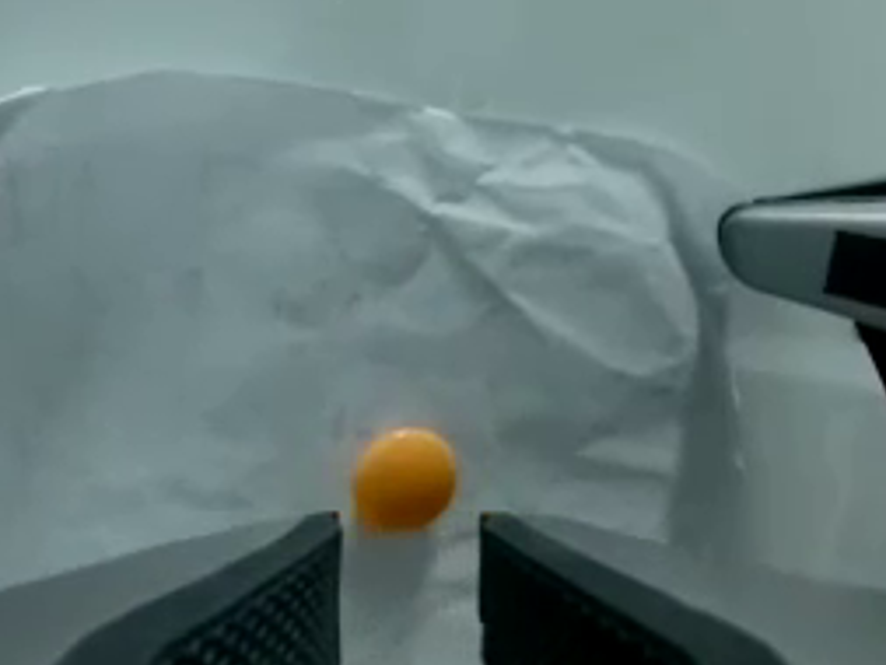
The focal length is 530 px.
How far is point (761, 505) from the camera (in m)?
0.20
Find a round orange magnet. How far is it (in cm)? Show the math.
Position in the image: (404, 477)
Edges: (351, 481), (457, 481)
Size in pixels = 457 - 351 = 106 px
Actual size ≈ 2.9 cm
Distance from the camera = focal length * actual size / size in pixels = 530 * 2.9 / 106 = 14.5 cm
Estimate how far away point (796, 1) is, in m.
0.20
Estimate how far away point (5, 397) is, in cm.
10.7
